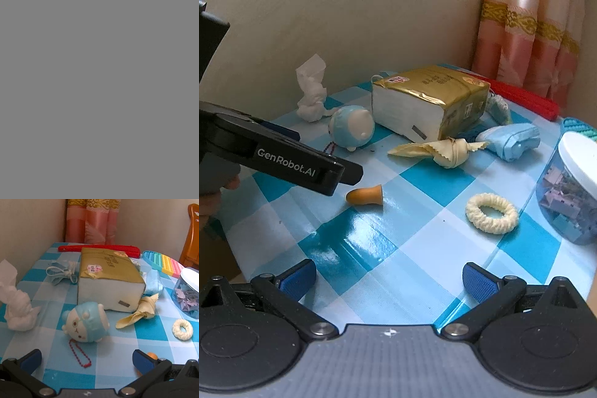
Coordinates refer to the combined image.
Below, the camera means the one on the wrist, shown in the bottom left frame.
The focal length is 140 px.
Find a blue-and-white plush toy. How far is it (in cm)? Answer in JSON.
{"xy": [86, 322], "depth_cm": 14.5}
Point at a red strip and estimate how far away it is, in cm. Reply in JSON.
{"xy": [129, 250], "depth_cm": 42.3}
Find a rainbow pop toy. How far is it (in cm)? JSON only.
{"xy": [165, 262], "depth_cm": 43.4}
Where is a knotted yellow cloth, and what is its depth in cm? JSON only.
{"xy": [139, 313], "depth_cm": 19.2}
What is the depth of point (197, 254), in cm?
80.7
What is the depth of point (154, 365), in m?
0.097
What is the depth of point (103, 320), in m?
0.150
